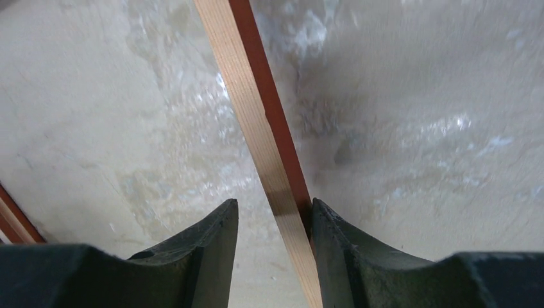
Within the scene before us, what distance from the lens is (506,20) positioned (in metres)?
0.117

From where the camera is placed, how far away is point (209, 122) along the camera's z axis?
0.178 meters

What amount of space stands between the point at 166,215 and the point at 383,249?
0.194 m

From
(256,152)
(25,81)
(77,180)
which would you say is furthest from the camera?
(77,180)

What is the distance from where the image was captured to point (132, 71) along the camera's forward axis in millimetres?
176

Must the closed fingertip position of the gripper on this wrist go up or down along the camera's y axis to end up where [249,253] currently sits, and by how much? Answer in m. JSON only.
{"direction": "down", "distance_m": 0.050}

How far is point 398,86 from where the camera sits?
0.139m

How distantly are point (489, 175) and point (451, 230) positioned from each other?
4.0cm

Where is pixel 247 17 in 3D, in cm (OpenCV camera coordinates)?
(-1.2, -5.7, 11.2)

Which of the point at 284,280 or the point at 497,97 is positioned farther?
the point at 284,280

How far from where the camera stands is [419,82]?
0.445ft

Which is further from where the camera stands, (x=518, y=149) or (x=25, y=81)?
(x=25, y=81)

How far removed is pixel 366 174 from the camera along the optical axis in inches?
6.49

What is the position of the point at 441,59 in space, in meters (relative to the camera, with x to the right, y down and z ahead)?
(0.077, -0.046, 0.129)

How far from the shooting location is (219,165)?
0.191 meters

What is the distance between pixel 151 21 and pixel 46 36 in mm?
83

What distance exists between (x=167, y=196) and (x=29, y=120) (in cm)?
12.9

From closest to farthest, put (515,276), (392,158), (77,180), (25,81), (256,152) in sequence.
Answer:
(515,276), (256,152), (392,158), (25,81), (77,180)

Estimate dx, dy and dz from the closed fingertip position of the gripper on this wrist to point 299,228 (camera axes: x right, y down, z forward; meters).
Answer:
(0.013, 0.008, -0.013)

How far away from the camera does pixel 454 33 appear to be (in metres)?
0.123

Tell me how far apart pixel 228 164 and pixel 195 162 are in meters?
0.025

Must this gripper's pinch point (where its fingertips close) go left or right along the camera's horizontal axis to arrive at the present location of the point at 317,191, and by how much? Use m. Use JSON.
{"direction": "right", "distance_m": 0.028}

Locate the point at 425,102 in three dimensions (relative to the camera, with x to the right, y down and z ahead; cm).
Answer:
(7.5, -2.8, 13.9)

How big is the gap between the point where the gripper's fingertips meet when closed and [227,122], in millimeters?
62

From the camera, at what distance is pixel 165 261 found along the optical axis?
62mm

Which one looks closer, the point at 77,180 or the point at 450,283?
the point at 450,283

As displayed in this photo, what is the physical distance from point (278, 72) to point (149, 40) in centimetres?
8.1
